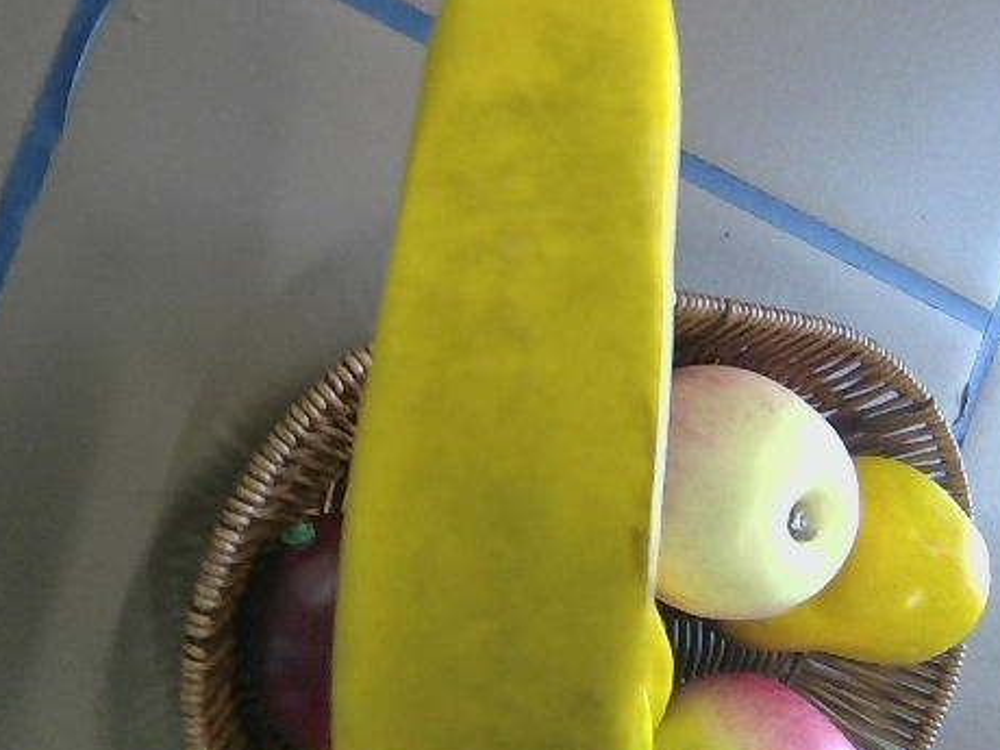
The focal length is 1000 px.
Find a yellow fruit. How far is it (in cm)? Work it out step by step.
Location: (498, 546)
Endpoints: (377, 335), (668, 351)
Span in pixels = sqrt((668 - 377)**2 + (351 - 335)**2) = 291 px
Actual span ~ 3.4 cm
Depth = focal length * actual span / span in pixels = 1000 * 3.4 / 291 = 11.7 cm
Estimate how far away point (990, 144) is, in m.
0.43
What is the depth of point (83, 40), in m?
0.29
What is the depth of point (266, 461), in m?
0.28
